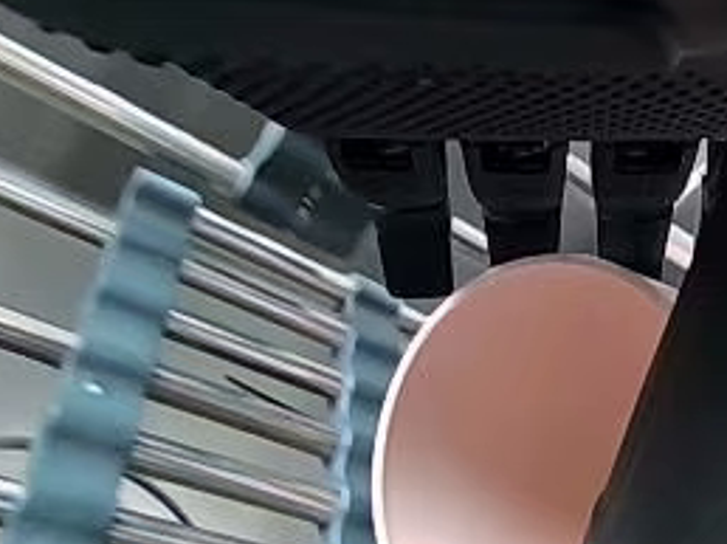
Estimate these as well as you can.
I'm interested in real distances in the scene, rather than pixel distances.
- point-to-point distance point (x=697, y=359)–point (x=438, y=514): 8.7 cm
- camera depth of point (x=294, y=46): 7.0 cm
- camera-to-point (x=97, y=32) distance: 7.2 cm
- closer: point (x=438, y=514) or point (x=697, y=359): Point (x=697, y=359)
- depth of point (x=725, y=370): 5.9 cm
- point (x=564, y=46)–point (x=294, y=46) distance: 2.1 cm
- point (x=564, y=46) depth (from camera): 6.2 cm
